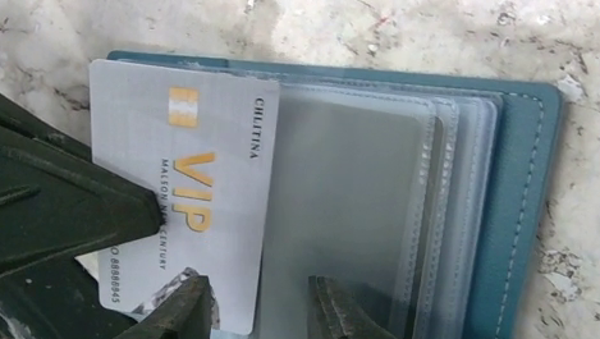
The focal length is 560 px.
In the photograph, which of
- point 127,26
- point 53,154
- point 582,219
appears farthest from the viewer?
point 127,26

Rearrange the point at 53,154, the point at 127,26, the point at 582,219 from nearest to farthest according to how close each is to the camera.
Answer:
the point at 582,219, the point at 53,154, the point at 127,26

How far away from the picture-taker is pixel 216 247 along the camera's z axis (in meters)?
0.17

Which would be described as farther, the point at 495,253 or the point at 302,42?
the point at 302,42

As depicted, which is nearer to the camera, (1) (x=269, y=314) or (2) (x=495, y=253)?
(2) (x=495, y=253)

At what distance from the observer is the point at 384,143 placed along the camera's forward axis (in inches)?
5.69

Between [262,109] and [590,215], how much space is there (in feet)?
0.29

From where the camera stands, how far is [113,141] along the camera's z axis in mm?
164

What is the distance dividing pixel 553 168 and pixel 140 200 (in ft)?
0.37

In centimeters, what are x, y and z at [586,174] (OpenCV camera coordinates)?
(6.6, 0.1, 12.9)

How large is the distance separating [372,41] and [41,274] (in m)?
0.21

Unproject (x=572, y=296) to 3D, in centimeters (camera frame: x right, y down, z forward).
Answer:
(6.5, 3.0, 13.2)

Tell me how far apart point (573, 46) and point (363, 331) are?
82 mm

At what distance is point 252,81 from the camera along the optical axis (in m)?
0.16

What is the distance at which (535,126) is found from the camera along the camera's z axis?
0.13 meters

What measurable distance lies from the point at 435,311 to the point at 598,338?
0.04 meters

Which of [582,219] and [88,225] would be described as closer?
[582,219]

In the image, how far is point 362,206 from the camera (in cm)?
14.9

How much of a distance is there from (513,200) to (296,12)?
0.282 ft

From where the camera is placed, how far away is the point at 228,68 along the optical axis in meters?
0.18

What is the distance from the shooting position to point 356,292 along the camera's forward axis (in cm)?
15.3

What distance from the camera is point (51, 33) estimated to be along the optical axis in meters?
0.25

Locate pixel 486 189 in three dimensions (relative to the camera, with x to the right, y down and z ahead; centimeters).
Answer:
(4.5, 0.5, 13.4)
